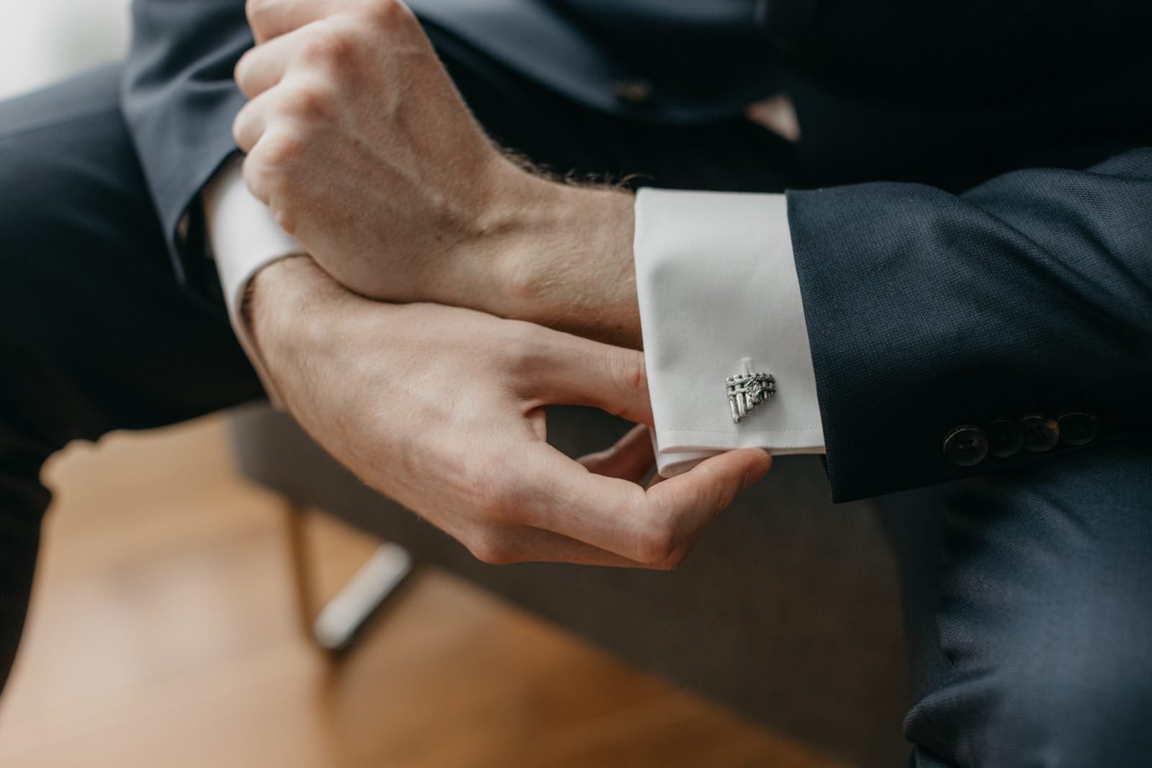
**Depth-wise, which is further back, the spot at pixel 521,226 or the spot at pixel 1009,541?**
The spot at pixel 521,226

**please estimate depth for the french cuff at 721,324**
Roughly 19.5 in

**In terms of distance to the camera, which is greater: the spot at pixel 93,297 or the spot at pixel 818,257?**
The spot at pixel 93,297

